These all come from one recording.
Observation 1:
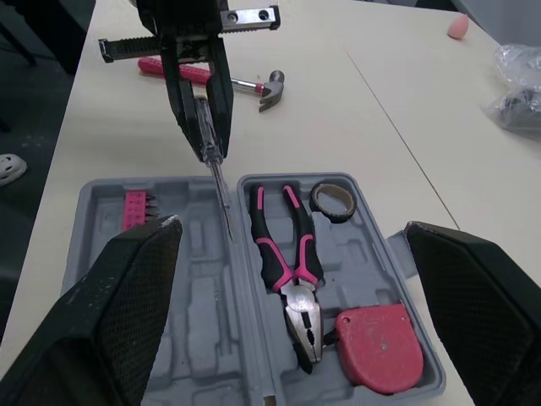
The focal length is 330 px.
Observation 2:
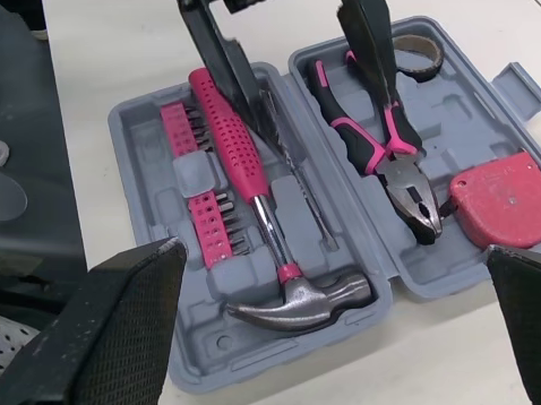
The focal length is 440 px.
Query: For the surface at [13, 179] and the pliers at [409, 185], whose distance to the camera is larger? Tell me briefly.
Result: Looks like the surface at [13, 179].
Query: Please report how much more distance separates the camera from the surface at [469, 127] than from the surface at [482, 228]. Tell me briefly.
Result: 50 millimetres.
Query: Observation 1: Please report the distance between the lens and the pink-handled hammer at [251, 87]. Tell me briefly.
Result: Depth: 420 millimetres.
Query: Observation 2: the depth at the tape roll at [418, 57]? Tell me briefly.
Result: 326 millimetres from the camera.
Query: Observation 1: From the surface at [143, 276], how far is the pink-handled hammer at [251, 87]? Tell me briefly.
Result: Close to 387 millimetres.
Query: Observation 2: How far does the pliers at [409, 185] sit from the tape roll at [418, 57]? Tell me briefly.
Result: My estimate is 119 millimetres.
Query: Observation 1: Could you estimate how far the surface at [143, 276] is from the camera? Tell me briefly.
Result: 70 millimetres from the camera.
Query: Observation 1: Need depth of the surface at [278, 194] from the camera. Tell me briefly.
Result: That's 315 millimetres.
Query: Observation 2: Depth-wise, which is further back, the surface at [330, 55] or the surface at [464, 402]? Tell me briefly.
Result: The more distant is the surface at [330, 55].
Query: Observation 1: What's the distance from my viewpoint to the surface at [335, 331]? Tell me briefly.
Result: 236 millimetres, roughly.
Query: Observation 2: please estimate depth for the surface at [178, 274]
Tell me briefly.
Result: Roughly 100 millimetres from the viewpoint.
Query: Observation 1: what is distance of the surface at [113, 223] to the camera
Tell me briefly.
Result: 268 millimetres.
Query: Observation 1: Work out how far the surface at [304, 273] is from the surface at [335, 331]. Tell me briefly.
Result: The distance is about 46 millimetres.
